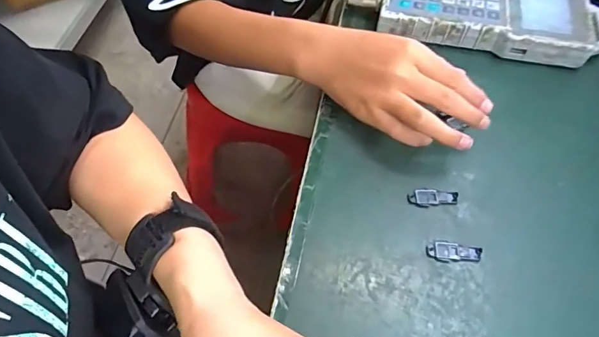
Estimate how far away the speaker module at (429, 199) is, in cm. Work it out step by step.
Endpoints: (407, 198), (458, 198)
Real size ≈ 4.3 cm
Apparent size = 458 - 407 = 51 px
Focal length ≈ 430 px
Depth = focal length * real size / apparent size = 430 * 4.3 / 51 = 36.3 cm
